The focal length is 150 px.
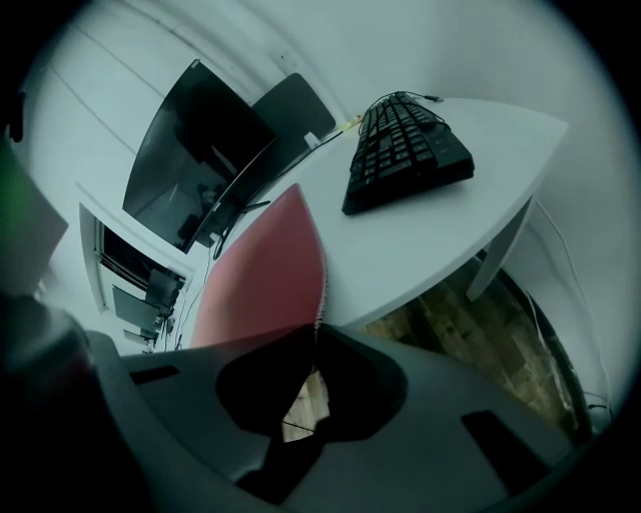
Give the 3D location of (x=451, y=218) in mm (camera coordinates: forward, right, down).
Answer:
(103, 112, -29)

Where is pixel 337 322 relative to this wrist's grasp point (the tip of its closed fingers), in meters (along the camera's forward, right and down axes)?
(0.013, 0.022, 0.004)

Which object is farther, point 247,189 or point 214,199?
point 247,189

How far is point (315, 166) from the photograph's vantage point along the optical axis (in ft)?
1.204

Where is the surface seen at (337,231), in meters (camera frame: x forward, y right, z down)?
(0.180, 0.022, -0.025)

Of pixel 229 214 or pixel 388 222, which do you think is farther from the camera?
pixel 229 214

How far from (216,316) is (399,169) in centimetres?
36.3

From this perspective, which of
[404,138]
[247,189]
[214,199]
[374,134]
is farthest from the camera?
[247,189]

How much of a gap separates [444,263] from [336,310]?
3.71 inches

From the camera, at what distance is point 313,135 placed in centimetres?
47.0

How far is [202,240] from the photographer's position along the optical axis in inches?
25.62

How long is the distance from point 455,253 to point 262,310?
0.680ft

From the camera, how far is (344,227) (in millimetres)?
177

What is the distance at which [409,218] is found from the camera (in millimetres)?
129

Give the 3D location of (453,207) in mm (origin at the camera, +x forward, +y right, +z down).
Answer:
(105, 119, -40)

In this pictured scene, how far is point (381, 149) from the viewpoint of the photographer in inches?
6.30

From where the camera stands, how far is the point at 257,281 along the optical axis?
0.746 feet

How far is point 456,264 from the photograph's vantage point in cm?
9.0

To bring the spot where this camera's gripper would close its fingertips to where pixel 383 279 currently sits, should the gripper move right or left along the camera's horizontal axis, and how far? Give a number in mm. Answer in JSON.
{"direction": "right", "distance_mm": 59}

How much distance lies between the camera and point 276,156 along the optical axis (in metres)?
0.502

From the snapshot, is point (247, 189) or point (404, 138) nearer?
point (404, 138)

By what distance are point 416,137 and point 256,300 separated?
0.283m

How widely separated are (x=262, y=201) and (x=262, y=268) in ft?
1.137

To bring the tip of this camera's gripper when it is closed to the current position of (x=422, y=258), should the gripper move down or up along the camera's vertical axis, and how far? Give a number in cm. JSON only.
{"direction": "up", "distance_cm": 4.9}

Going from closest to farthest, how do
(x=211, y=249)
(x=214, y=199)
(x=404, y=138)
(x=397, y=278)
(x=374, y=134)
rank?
(x=397, y=278) → (x=404, y=138) → (x=374, y=134) → (x=214, y=199) → (x=211, y=249)

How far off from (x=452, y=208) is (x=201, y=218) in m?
0.682

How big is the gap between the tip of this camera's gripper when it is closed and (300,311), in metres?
0.042
